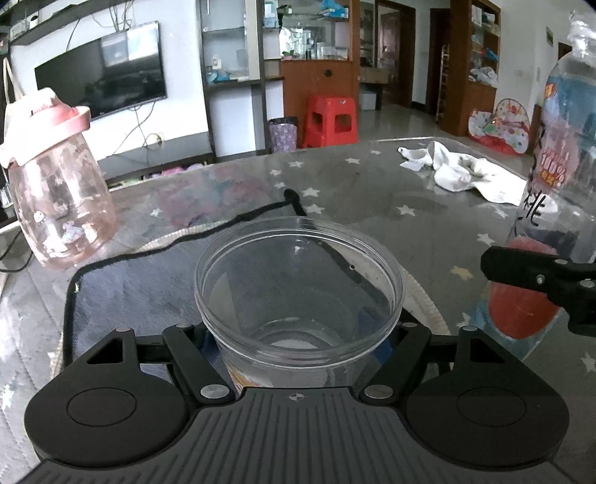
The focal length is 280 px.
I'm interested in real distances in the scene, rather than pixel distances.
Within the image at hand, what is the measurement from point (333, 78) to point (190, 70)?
1.151 m

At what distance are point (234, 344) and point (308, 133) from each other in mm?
2181

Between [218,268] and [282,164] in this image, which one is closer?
[218,268]

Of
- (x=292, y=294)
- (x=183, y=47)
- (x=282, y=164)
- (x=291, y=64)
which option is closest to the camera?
(x=292, y=294)

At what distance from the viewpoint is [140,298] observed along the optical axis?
0.608ft

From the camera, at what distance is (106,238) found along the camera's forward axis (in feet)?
0.802

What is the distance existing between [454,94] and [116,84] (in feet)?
11.586

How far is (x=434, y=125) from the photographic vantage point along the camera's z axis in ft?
10.594

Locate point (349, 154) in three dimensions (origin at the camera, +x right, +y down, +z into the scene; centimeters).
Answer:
(8.5, -14.3, 41.5)

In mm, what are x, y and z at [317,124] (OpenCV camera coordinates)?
(167, -941, 2013)

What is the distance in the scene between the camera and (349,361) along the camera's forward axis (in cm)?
9.4

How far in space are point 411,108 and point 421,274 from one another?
474.8 centimetres

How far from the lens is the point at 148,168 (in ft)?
4.706

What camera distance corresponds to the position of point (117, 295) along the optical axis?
18.6 cm

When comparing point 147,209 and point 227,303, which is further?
point 147,209

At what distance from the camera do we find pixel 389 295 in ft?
0.410

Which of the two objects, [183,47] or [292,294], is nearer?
[292,294]

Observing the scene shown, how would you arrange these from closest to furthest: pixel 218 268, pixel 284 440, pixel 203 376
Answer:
pixel 284 440, pixel 203 376, pixel 218 268

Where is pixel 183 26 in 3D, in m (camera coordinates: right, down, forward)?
(-0.762, -1.488, 1.331)

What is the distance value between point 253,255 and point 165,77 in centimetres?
203.2

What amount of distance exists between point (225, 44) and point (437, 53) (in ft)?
12.288

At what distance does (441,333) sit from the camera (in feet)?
0.516

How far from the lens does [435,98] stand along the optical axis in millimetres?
3544
